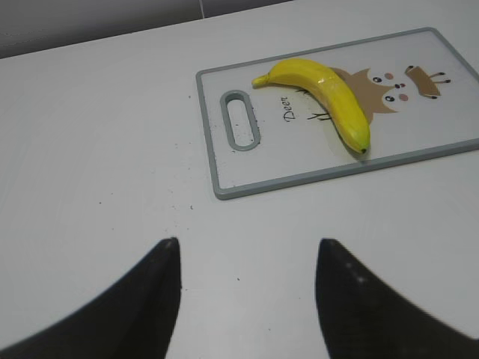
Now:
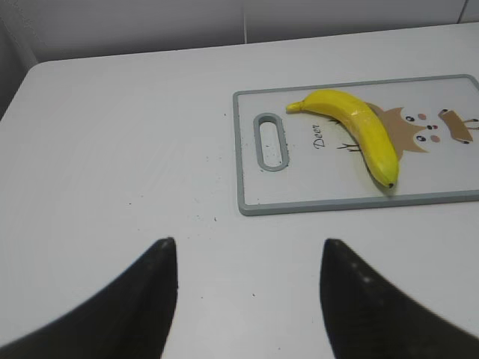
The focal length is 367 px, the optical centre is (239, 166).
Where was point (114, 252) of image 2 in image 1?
[90, 255]
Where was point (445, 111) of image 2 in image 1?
[411, 67]
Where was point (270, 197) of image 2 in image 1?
[245, 178]
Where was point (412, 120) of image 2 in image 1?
[379, 80]
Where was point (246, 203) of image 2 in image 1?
[221, 186]
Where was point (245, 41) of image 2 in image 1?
[203, 16]
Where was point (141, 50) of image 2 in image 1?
[94, 37]
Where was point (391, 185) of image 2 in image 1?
[363, 150]
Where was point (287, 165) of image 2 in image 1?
[258, 143]
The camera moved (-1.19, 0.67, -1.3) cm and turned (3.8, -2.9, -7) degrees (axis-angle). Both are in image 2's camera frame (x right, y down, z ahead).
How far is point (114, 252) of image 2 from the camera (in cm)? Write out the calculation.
Same point in image 1: (90, 255)
Lens distortion: small
With the camera's turn undone = (90, 255) rotated by (-3.8, 2.9, 7) degrees = (98, 261)
Parallax in x = 98 − 114 = -16 px
Pixels from centre = 98 − 239 = -141 px
Depth = (focal length × move right − pixels from centre × move ahead) / parallax = (367 × (-1.19) − (-141) × (-1.3)) / (-16) = (-436.73 − 183.3) / (-16) = -620.03 / (-16) = 38.8 cm
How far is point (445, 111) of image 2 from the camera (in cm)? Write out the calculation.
Same point in image 1: (411, 67)
Lens distortion: small
With the camera's turn undone = (411, 67) rotated by (-3.8, 2.9, 7) degrees = (441, 113)
Parallax in x = 441 − 445 = -4 px, too small to triangulate
Depth ≈ 49.9 cm
